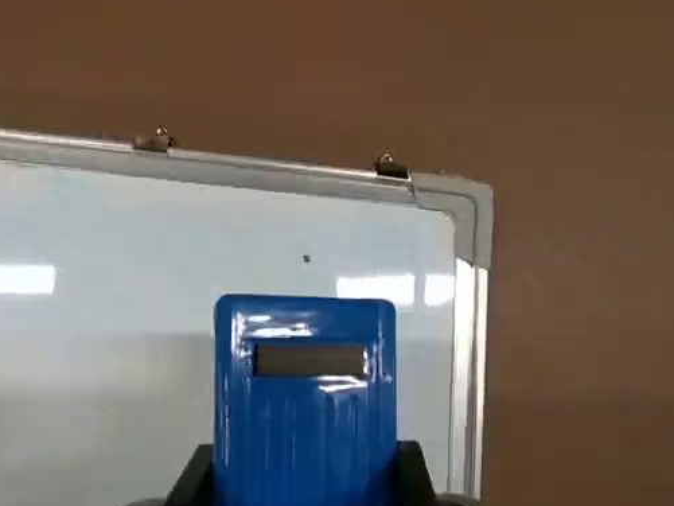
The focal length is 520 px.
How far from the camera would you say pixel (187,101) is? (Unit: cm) Its depth is about 27.0 centimetres.
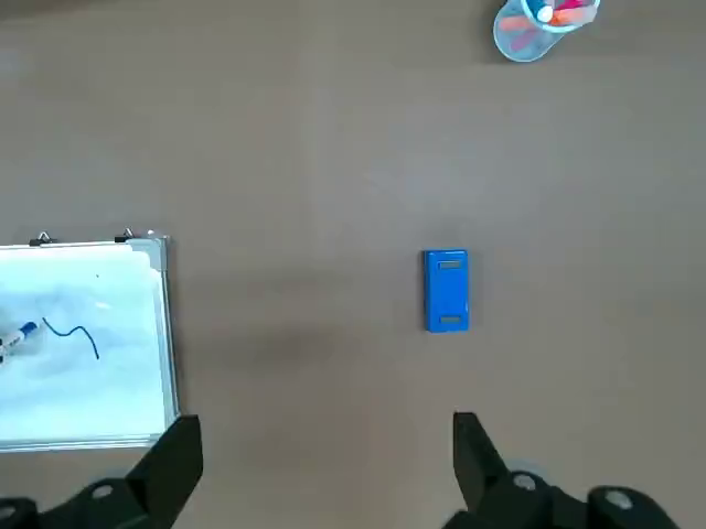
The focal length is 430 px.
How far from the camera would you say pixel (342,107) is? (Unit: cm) Its depth is about 56.0 centimetres.
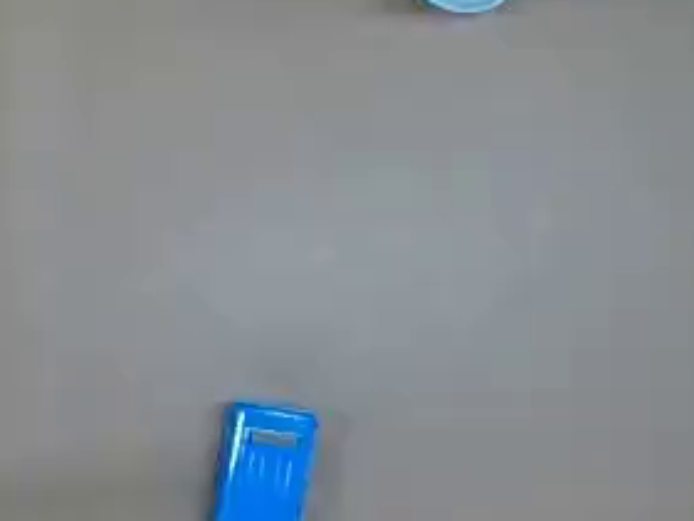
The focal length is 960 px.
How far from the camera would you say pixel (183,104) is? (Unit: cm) Its depth is about 60.8 centimetres.
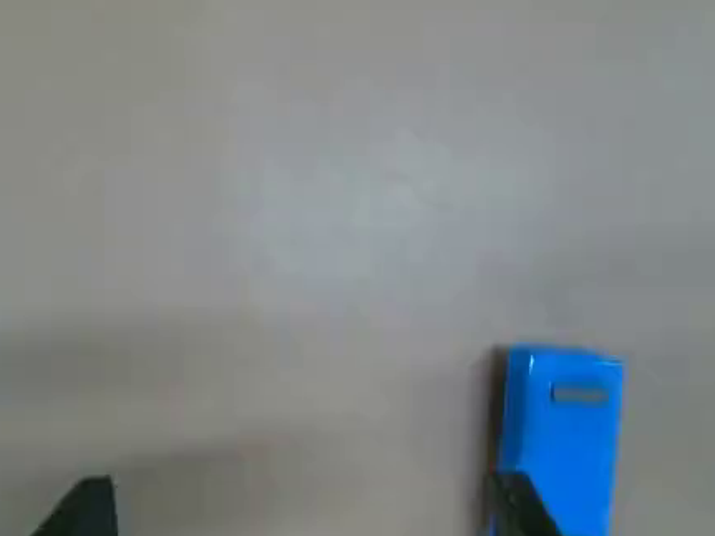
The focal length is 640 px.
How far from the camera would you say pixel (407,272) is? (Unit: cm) Its depth is about 33.4 centimetres.
